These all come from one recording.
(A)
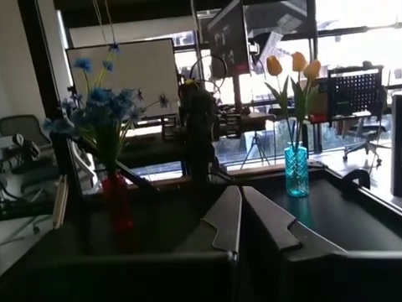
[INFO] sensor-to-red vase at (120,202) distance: 0.62 m
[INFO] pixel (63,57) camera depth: 3.33 m
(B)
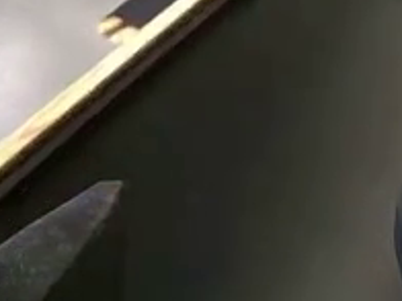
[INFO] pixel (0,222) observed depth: 0.52 m
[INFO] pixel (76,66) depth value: 1.74 m
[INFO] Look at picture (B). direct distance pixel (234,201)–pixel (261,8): 0.24 m
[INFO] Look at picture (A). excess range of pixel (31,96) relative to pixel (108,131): 2.75 m
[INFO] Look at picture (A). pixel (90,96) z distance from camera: 0.51 m
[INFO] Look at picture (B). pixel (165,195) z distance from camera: 0.56 m
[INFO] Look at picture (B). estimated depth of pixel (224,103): 0.62 m
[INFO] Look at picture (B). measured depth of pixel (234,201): 0.56 m
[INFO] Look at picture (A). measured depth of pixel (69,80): 3.34 m
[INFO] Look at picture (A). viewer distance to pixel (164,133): 0.62 m
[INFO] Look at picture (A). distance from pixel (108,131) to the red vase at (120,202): 0.16 m
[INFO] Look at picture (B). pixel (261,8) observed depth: 0.70 m
